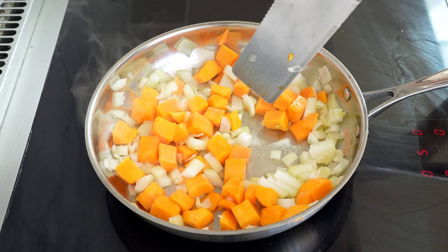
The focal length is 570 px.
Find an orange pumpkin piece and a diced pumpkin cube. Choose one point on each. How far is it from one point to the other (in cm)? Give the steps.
Orange pumpkin piece: pixel (316, 187), depth: about 52.8 cm
Diced pumpkin cube: pixel (198, 218), depth: about 52.1 cm
Gap in the image plane: about 11.2 cm
Depth gap = 52.8 - 52.1 = 0.7 cm
Total distance = sqrt(gap in the image plane^2 + depth gap^2) = sqrt(11.2^2 + 0.7^2) = 11.2 cm
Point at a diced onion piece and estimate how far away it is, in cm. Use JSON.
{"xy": [323, 151], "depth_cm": 57.1}
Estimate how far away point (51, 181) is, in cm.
56.1
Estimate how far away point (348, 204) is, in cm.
53.7
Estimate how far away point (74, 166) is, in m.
0.569
